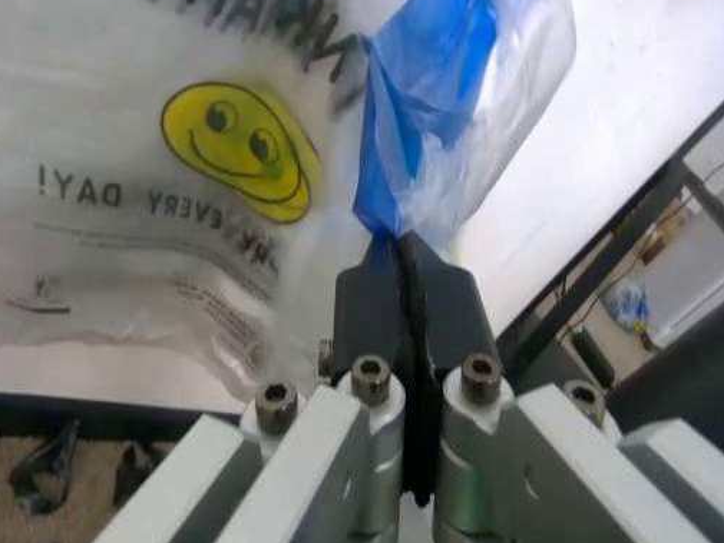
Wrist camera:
**Question:** Depth estimate for pixel (40,116), please. Give it in m. Roughly is fine.
**Answer:** About 0.24 meters.

**Question:** How far is pixel (40,116) away from pixel (300,327) (m)? Roughly is fine.
**Answer:** About 0.23 meters.

**Question:** Quick one: depth of pixel (293,85) (m)? Roughly is fine.
**Answer:** About 0.32 meters.

**Question:** Tell me how far into the scene pixel (288,212) sits, measured from the camera. Give it in m. Roughly is fine.
**Answer:** About 0.37 meters.

**Question:** What's the depth of pixel (549,328) in this frame (m)? Roughly is fine.
**Answer:** About 1.19 meters.

**Question:** From pixel (532,513), how far is pixel (549,328) (m)? Roughly is fine.
**Answer:** About 1.20 meters.

**Question:** Pixel (6,113) or pixel (532,513): which one is nearer the camera?
**Answer:** Pixel (532,513).

